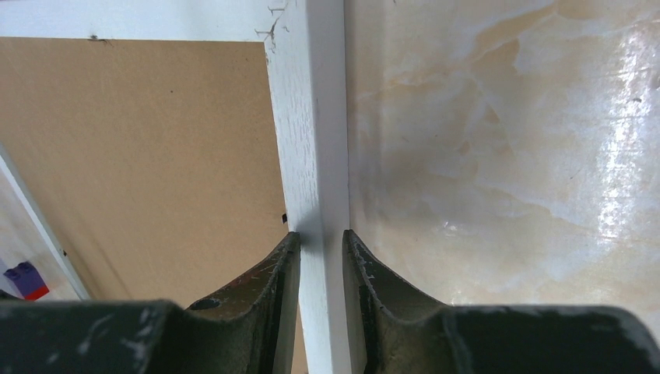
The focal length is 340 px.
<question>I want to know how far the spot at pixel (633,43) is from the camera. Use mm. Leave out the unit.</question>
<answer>87</answer>
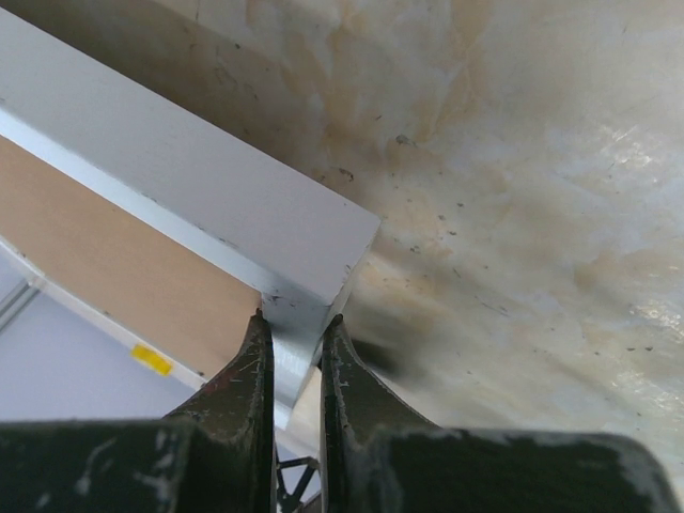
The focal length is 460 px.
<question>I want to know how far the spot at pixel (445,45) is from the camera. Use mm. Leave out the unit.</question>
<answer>110</answer>
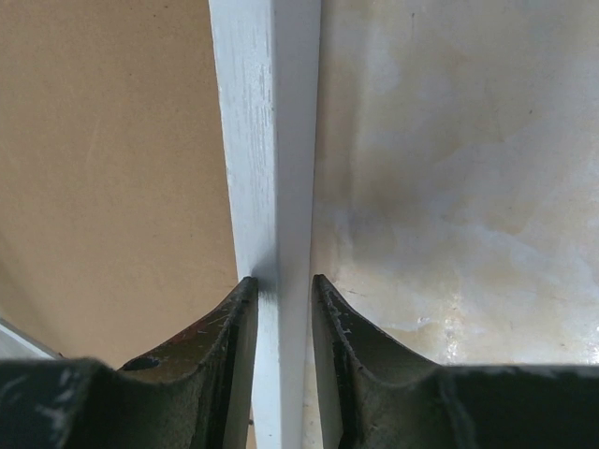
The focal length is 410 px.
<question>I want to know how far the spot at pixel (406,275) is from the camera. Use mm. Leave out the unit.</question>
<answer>146</answer>
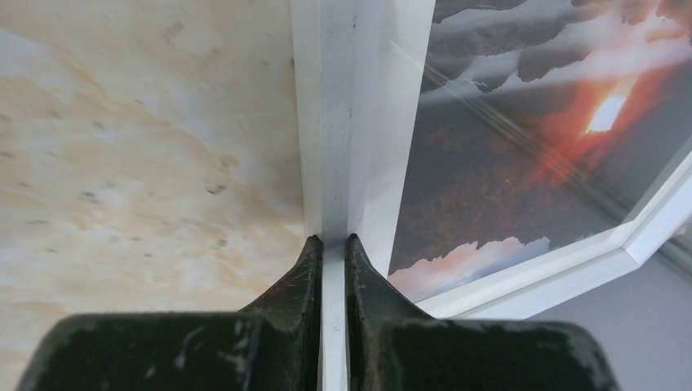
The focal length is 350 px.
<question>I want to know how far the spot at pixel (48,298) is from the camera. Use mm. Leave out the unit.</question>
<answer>133</answer>
